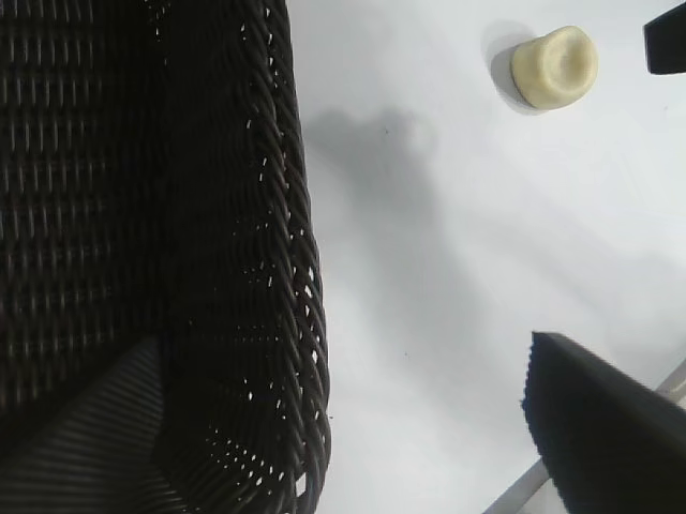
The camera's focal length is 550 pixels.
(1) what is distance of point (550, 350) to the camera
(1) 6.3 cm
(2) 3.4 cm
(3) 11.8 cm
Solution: 3
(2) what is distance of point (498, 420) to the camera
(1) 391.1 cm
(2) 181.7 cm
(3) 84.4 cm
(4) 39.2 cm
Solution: 4
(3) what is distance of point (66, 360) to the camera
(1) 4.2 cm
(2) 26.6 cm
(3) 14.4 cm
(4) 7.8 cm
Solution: 2
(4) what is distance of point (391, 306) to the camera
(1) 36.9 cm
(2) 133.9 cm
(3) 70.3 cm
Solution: 1
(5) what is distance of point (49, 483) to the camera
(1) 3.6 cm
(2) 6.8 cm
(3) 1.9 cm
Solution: 2
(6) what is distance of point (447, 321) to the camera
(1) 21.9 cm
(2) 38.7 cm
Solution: 2
